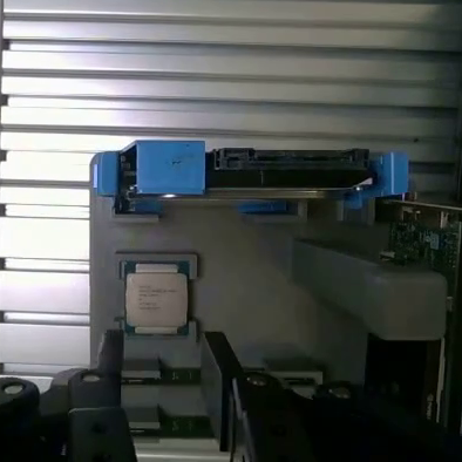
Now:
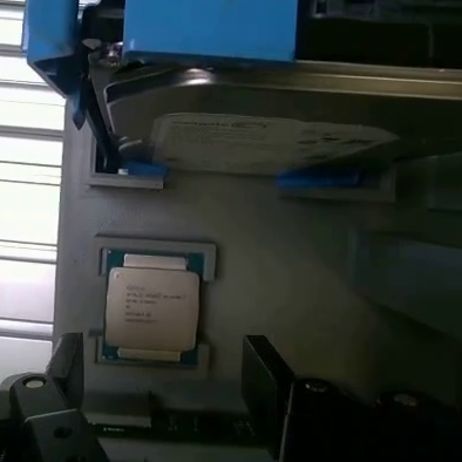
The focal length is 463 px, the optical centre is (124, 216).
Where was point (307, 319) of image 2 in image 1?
[262, 301]
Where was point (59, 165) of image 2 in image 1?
[88, 205]
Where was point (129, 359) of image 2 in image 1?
[143, 334]
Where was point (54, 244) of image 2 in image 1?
[87, 259]
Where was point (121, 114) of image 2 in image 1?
[134, 199]
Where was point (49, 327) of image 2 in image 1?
[87, 317]
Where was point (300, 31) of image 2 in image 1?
[209, 175]
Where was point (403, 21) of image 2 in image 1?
[251, 169]
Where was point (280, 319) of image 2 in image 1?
[244, 302]
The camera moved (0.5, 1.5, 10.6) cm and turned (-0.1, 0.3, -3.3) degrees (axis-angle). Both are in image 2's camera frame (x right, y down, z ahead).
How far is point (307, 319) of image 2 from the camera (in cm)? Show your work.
Same point in image 1: (262, 301)
Lens distortion: small
Corrected for the turn = (262, 301) rotated by (0.1, -0.3, 3.3) degrees = (254, 308)
Shift in x = 254 − 307 = -53 px
Pixels from centre = 254 − 124 = 130 px
Depth = (focal length × move right − pixels from centre × move ahead) / shift = (463 × 0.5 − 130 × 10.6) / (-53) = (231.5 − 1378) / (-53) = -1146.5 / (-53) = 21.6 cm
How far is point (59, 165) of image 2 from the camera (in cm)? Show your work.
Same point in image 1: (88, 205)
Lens distortion: small
Corrected for the turn = (88, 205) rotated by (0.1, -0.3, 3.3) degrees = (86, 202)
Shift in y = 202 − 165 = 37 px
Pixels from centre = 202 − 216 = -14 px
Depth = (focal length × move down − pixels from centre × move ahead) / shift = (463 × 1.5 − (-14) × 10.6) / 37 = (694.5 − (-148.4)) / 37 = 842.9 / 37 = 22.8 cm
